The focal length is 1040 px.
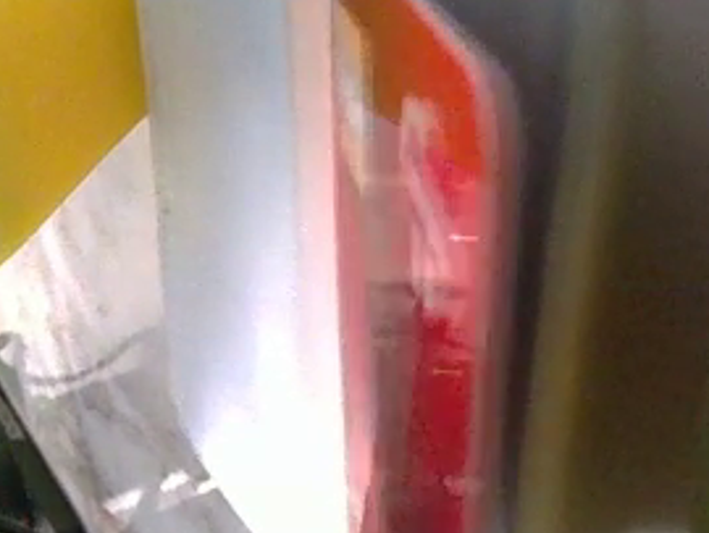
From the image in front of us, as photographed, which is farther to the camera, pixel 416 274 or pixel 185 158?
pixel 185 158

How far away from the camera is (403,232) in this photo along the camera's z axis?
71 millimetres

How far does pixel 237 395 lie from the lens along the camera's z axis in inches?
5.30

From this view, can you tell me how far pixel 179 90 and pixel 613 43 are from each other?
0.067 metres

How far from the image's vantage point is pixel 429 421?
0.234 ft

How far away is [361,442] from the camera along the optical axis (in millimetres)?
77

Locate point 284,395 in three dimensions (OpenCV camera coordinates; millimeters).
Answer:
(-8, 15, 119)

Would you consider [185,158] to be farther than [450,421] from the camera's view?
Yes

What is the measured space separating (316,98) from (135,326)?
13.9cm

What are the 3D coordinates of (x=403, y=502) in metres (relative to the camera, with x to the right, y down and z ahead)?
(0.004, 0.017, 0.074)

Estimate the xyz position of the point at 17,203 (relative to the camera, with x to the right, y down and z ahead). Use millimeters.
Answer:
(-41, -8, 128)

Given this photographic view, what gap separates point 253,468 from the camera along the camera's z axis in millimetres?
137

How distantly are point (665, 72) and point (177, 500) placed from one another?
0.628ft

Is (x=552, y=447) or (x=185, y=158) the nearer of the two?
(x=552, y=447)

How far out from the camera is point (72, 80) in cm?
12.9

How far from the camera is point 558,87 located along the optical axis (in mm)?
72

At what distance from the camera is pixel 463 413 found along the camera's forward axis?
0.227ft

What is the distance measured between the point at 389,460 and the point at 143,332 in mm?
146

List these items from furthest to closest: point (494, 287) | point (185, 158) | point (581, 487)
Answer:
point (185, 158) → point (581, 487) → point (494, 287)

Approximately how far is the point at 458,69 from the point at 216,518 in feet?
0.531

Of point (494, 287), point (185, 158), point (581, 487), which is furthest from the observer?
point (185, 158)

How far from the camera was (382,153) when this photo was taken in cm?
7.2
